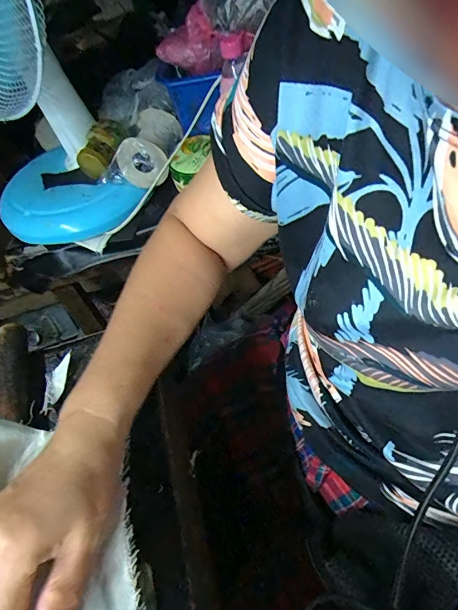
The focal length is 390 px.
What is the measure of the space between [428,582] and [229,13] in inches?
27.22

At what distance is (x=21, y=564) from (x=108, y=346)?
14.4 centimetres

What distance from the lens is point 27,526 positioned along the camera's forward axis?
20.6cm

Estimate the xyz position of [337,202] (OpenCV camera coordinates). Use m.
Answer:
(0.061, -0.057, 0.216)

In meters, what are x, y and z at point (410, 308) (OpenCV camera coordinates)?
(0.097, 0.002, 0.207)

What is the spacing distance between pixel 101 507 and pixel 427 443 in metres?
0.21

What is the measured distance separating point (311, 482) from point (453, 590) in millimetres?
146

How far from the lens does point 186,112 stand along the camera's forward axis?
660mm

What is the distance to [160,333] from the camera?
1.026ft

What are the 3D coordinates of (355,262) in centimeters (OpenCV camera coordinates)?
(7.5, -2.5, 22.9)

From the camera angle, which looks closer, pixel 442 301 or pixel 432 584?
pixel 442 301

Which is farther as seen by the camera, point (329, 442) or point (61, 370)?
point (61, 370)

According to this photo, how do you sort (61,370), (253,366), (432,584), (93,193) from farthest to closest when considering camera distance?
(93,193) > (253,366) > (61,370) > (432,584)

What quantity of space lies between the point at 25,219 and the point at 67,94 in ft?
0.71

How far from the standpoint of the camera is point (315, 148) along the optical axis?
0.726ft

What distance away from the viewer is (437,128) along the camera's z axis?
0.527 ft

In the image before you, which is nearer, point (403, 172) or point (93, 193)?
point (403, 172)

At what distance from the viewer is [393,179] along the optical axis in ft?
0.65

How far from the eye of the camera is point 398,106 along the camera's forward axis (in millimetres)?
178

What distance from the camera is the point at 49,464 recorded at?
24.0cm

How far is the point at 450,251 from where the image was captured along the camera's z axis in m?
0.19

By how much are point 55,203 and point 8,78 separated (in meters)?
0.21

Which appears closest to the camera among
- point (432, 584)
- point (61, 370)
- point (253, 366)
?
point (432, 584)
